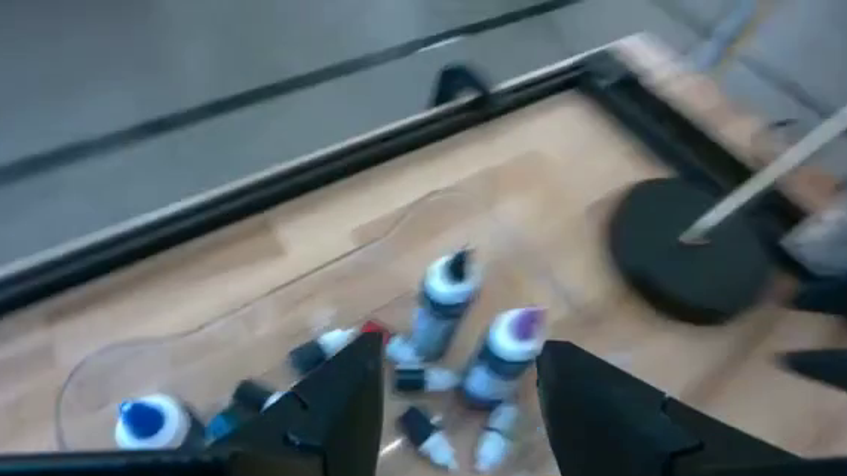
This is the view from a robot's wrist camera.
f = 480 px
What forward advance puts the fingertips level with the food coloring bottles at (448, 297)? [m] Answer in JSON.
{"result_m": 0.161}

